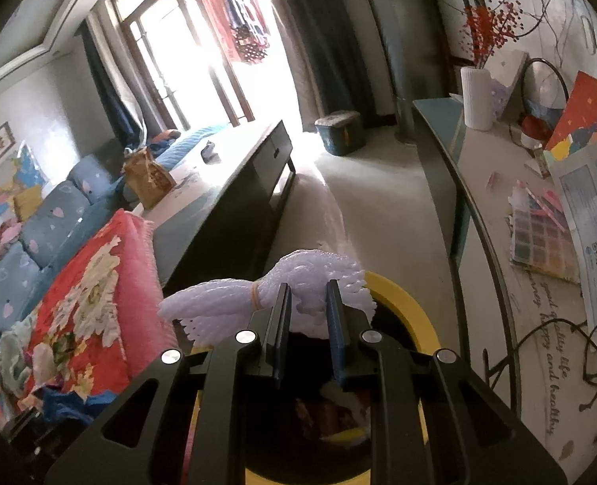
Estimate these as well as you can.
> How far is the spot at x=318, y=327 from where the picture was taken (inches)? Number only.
5
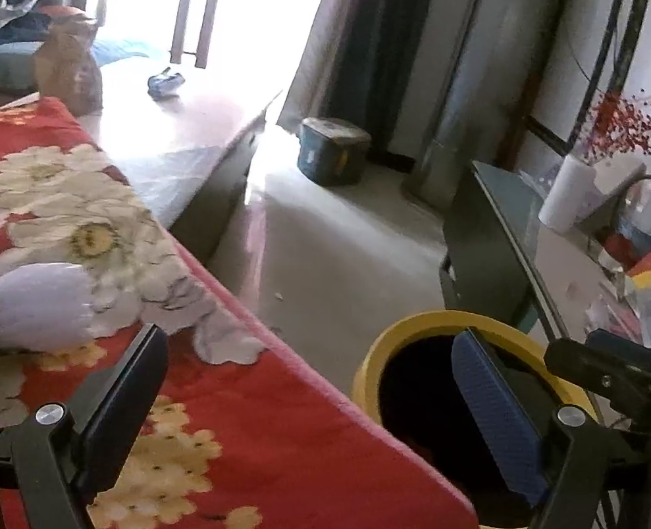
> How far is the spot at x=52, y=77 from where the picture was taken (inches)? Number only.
29
